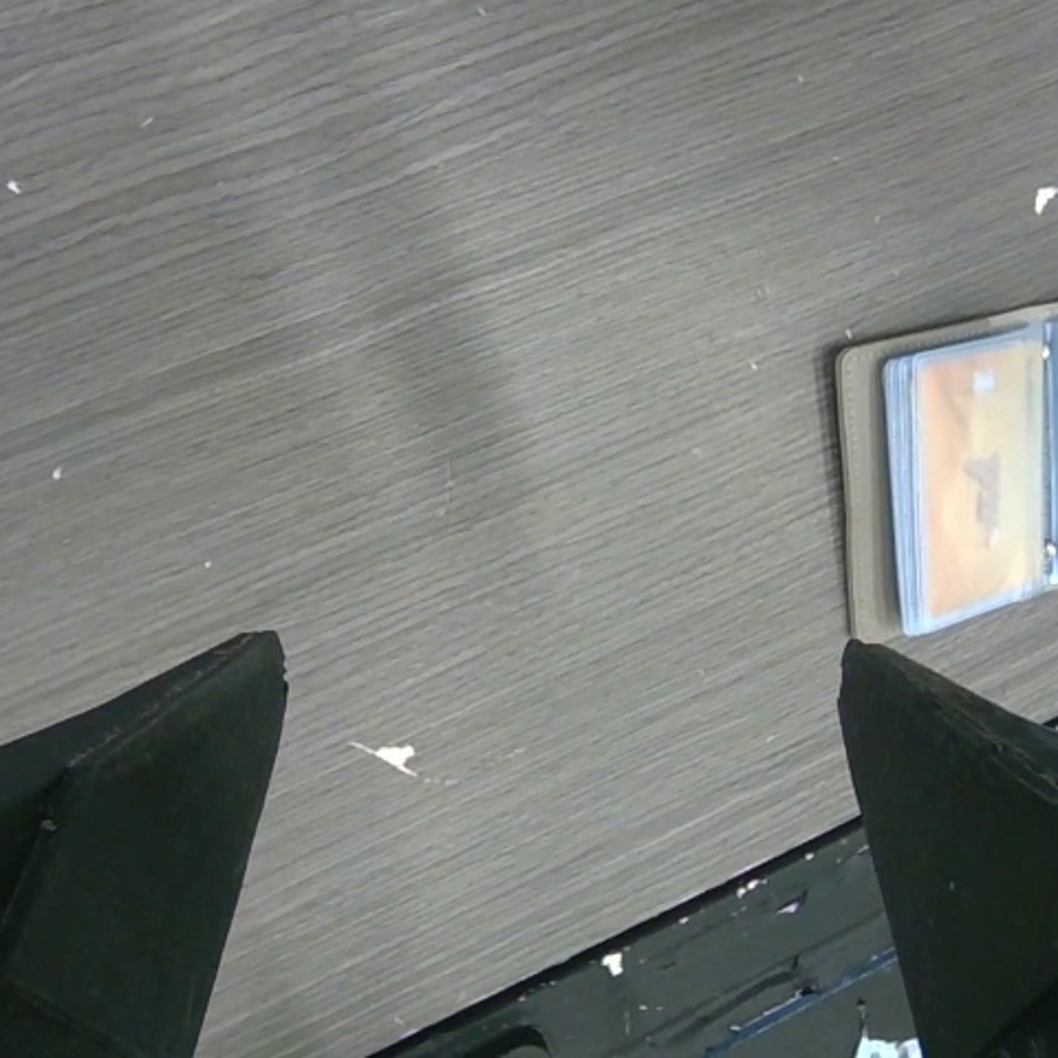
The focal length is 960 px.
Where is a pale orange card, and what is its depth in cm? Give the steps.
Position in the image: (981, 386)
Endpoints: (979, 353), (979, 602)
Apparent span = 602 - 353 = 249 px
Real span: about 8.5 cm
Depth = focal length * real span / apparent span = 960 * 8.5 / 249 = 32.8 cm
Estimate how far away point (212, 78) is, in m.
0.243
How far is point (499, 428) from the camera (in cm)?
28.4
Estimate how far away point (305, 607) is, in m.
0.281
